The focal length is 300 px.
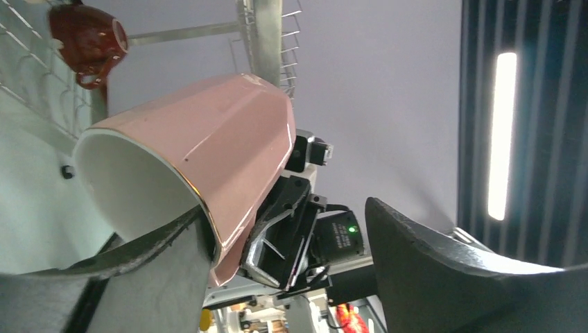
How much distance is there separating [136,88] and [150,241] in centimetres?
71.6

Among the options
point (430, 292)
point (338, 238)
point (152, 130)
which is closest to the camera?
point (430, 292)

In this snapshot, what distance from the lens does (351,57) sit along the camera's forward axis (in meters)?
0.773

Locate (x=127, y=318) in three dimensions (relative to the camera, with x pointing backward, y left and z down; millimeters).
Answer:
(-67, 38, 34)

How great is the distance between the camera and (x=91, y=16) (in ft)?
1.536

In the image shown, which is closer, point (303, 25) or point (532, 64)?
point (303, 25)

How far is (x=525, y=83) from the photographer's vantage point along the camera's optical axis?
187.2 cm

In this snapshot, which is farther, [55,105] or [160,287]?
[55,105]

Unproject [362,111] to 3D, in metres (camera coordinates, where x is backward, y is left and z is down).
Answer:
(-0.821, -0.184, -0.155)

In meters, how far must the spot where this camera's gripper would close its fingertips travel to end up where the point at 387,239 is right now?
0.052

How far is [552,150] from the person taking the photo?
5.963ft

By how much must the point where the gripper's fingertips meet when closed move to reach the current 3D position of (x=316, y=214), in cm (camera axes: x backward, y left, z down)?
(-13.9, -2.2, 2.7)

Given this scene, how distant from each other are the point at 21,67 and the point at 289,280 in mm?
488

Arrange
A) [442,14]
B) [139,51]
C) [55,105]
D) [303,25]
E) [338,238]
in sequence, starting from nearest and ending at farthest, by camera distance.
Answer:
[338,238] < [55,105] < [139,51] < [303,25] < [442,14]

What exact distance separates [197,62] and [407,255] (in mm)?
716

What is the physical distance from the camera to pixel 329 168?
0.848m

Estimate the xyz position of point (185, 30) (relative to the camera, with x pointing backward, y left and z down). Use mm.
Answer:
(-607, 225, -280)

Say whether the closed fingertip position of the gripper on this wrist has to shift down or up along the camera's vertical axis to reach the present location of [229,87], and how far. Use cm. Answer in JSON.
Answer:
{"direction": "up", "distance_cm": 6.2}

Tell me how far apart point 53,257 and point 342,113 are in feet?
2.207

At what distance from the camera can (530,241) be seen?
2024mm

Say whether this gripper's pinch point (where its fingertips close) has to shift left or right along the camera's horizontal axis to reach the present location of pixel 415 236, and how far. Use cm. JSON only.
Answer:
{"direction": "right", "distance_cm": 3.9}

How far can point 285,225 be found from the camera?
0.876 feet

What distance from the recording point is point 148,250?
83 millimetres

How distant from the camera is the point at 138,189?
0.162 m

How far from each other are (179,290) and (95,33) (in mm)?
534

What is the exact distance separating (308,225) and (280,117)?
5.43 inches
